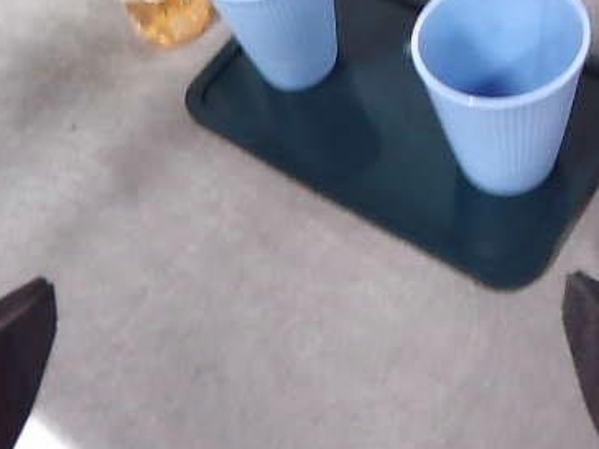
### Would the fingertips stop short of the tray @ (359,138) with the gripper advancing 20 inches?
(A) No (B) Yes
A

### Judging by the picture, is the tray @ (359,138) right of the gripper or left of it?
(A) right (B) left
A

